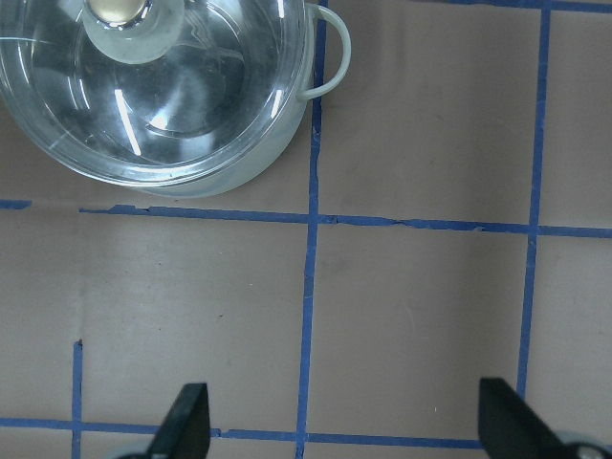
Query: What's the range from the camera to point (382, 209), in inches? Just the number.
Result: 18.6
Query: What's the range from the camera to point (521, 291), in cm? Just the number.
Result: 47.6
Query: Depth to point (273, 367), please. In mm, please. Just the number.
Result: 478
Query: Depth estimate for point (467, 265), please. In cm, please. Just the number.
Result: 47.5
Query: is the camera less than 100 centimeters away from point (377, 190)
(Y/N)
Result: Y
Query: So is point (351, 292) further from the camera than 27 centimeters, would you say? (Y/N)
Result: Y
